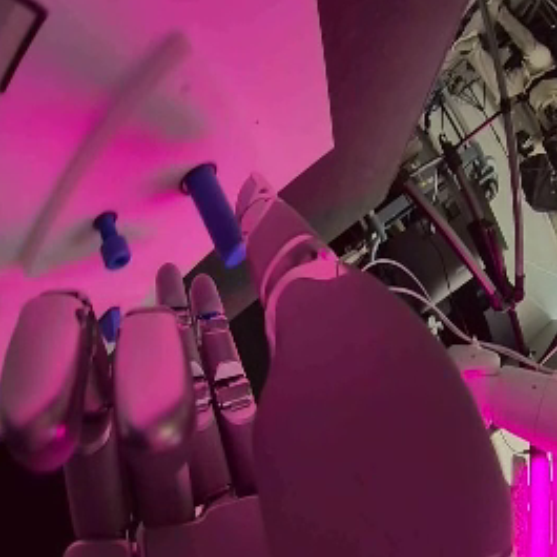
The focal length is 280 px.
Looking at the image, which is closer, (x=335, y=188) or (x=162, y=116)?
(x=162, y=116)

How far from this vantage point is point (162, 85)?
9.4 centimetres

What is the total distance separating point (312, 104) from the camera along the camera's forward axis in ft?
0.550

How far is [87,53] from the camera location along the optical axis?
0.065 m

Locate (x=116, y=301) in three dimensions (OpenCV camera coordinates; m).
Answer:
(-0.127, 0.012, 0.203)

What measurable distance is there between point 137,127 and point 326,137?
0.156 meters

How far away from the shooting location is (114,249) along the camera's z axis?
0.373 feet

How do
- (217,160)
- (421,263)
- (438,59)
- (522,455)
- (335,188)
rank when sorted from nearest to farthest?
(217,160)
(438,59)
(335,188)
(522,455)
(421,263)

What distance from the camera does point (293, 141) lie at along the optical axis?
192 millimetres

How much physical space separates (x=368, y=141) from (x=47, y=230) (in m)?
0.281

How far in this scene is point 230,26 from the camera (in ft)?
0.301

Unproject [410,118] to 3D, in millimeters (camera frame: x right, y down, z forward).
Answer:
(147, -148, 285)

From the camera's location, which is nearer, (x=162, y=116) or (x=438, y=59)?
(x=162, y=116)

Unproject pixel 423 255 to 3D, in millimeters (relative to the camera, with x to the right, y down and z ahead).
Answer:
(713, -106, 1297)

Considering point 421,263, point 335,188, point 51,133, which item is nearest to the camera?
point 51,133

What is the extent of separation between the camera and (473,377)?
399 mm

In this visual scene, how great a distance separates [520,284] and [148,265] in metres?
0.728

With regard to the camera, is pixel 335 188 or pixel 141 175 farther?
pixel 335 188

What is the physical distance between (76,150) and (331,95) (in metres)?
0.149

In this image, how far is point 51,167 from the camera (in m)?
0.083

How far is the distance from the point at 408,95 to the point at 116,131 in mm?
245

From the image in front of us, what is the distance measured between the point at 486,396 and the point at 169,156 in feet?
1.652

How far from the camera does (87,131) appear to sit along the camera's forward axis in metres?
0.084
